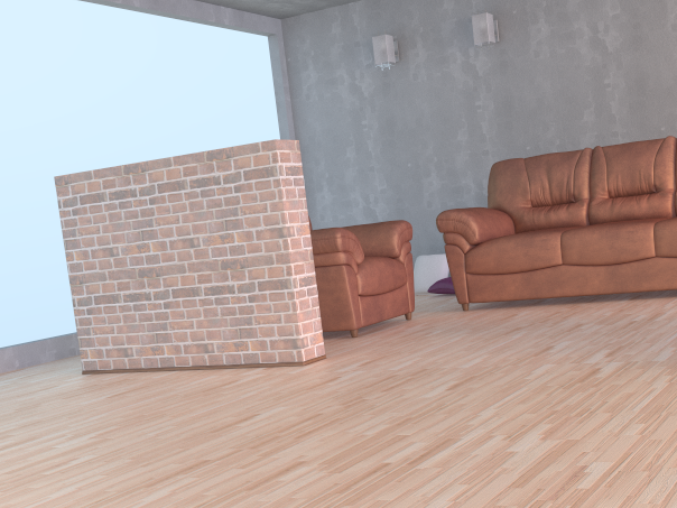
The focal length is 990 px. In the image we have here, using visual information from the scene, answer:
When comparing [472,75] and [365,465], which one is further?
[472,75]

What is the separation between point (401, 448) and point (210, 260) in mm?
2358

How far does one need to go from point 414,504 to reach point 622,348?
211cm

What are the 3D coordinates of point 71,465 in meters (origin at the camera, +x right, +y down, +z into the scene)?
(-0.81, 0.65, 3.04)

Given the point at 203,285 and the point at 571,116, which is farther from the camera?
the point at 571,116

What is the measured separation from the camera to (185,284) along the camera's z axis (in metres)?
4.98

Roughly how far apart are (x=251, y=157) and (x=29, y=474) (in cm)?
211

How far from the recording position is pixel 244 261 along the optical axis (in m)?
4.78

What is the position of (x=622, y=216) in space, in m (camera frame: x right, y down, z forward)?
(1.82, -0.24, 6.31)

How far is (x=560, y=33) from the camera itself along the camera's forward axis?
7.61 m

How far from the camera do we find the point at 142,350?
5.16 metres

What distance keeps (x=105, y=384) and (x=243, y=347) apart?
0.70m

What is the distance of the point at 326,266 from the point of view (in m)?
5.54

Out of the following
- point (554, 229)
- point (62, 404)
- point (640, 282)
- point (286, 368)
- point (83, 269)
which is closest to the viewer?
point (62, 404)

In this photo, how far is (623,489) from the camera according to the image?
6.82 feet

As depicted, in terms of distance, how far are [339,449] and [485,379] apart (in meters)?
1.02

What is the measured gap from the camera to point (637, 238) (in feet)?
18.7

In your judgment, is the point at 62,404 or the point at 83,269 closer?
the point at 62,404

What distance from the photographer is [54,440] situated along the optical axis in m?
3.52

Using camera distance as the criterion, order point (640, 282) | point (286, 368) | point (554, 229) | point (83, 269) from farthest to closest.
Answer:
point (554, 229) > point (640, 282) > point (83, 269) > point (286, 368)

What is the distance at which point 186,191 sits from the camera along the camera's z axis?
4924mm

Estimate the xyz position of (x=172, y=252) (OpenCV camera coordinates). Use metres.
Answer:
(-0.82, 0.00, 5.00)

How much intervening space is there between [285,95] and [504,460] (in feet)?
22.0
